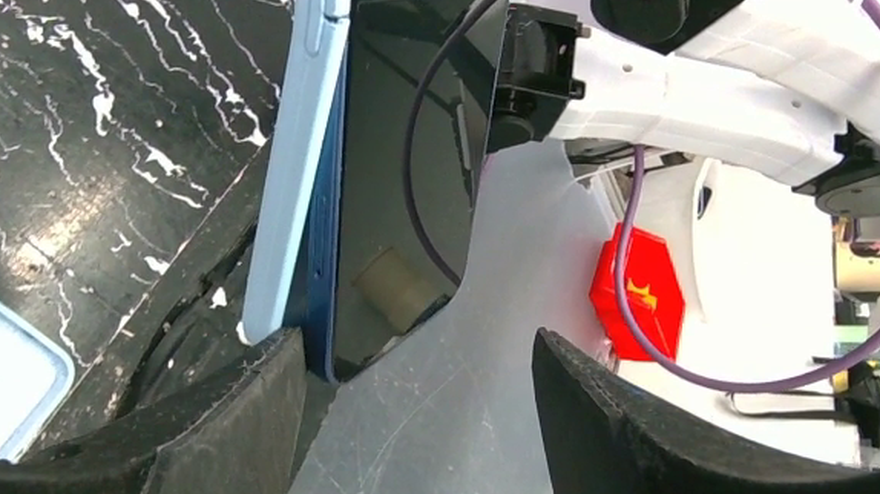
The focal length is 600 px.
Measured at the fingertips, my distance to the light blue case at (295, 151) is 5.6 cm.
